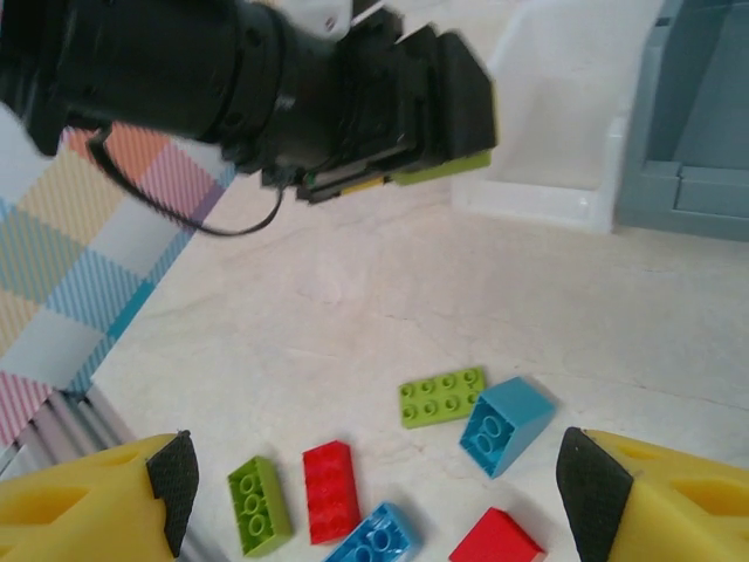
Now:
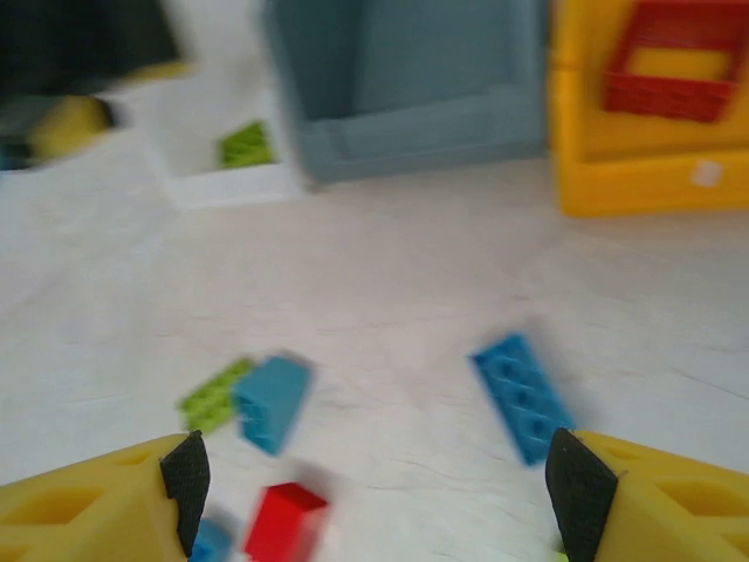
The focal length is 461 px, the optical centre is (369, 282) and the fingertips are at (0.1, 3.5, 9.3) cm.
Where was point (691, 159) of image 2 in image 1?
out of view
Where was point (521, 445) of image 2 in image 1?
out of view
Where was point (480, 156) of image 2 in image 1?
out of view
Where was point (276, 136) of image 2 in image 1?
[606, 165]
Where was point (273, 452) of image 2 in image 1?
[490, 472]
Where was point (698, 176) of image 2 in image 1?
out of view
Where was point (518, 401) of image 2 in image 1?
out of view
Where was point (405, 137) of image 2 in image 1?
out of view
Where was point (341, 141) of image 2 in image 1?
[678, 187]
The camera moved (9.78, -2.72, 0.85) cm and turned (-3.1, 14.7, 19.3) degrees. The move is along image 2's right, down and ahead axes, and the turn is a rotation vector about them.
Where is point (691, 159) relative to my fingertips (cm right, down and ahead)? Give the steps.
In image 1: out of view, so can't triangulate
Depth: about 21.4 cm
Right of the camera: about 15.1 cm
Down from the camera: about -5.8 cm
From the fingertips = (right, down, depth) - fingertips = (15.1, -5.8, 21.4) - (0.1, 3.5, 9.3) = (15.0, -9.3, 12.1) cm
Would the fingertips close on that exact spot? no
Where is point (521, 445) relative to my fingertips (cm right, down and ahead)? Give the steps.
In image 1: out of view, so can't triangulate
Depth: about 23.1 cm
Right of the camera = (x - centre x) * depth / focal length = (521 - 369) * 23.1 / 461 = 7.6 cm
Down from the camera = (y - centre y) * depth / focal length = (445 - 282) * 23.1 / 461 = 8.2 cm
From the fingertips = (right, down, depth) - fingertips = (7.6, 8.2, 23.1) - (0.1, 3.5, 9.3) = (7.5, 4.7, 13.8) cm
Would the fingertips close on that exact spot? no
